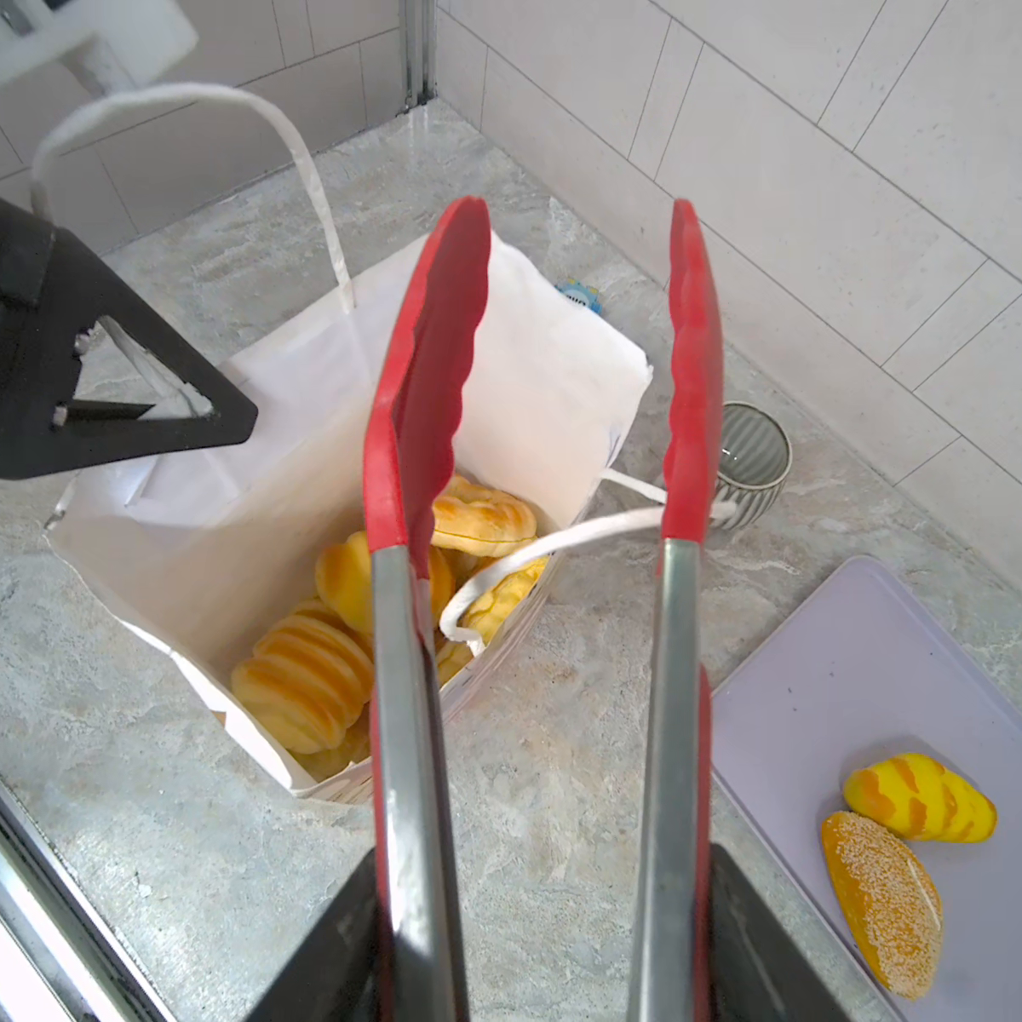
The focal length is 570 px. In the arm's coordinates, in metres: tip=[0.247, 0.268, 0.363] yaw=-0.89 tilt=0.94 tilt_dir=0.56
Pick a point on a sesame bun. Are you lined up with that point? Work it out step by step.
Sesame bun: at (879, 899)
Going straight down, the gripper lands at: (453, 865)
Error right in the picture ≈ 0.291 m
Error up in the picture ≈ -0.021 m
Picture right, in the arm's axes = (cos(yaw), sin(yaw)) = (cos(-0.89), sin(-0.89)) = (0.629, -0.777)
Picture up, in the arm's axes = (-sin(yaw), cos(yaw)) = (0.777, 0.629)
Move = error right * picture right + error up * picture up = 0.291 * (0.629, -0.777) + (-0.021) * (0.777, 0.629) = (0.167, -0.239) m
Goal = tip + move = (0.247, 0.268) + (0.167, -0.239) = (0.414, 0.029) m
Length of the move = sqrt(0.167^2 + (-0.239)^2) = 0.292 m
Lined up (within 0.02 m)? 0.292 >= 0.02, so no
